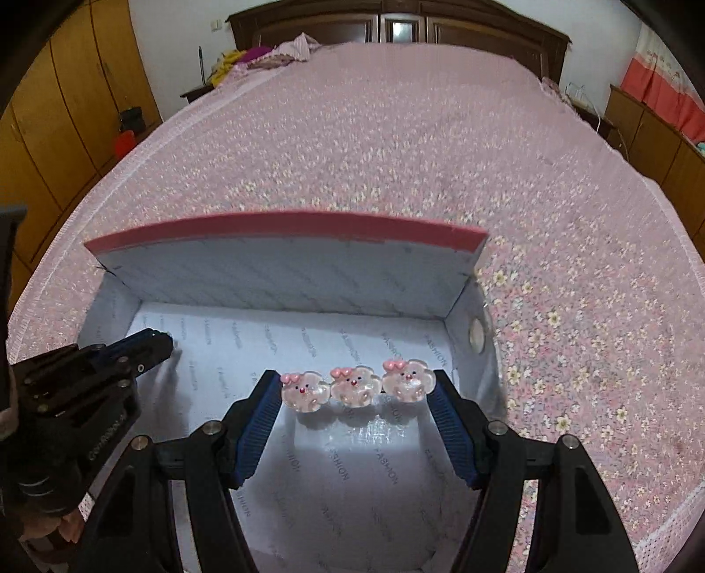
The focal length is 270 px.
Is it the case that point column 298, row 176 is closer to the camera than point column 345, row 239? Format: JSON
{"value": false}

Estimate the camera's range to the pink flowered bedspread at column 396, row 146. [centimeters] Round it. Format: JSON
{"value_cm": 29}

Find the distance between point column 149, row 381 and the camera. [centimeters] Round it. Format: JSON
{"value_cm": 16}

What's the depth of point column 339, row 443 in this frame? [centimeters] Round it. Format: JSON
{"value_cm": 13}

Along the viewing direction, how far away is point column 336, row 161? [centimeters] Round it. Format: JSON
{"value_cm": 28}

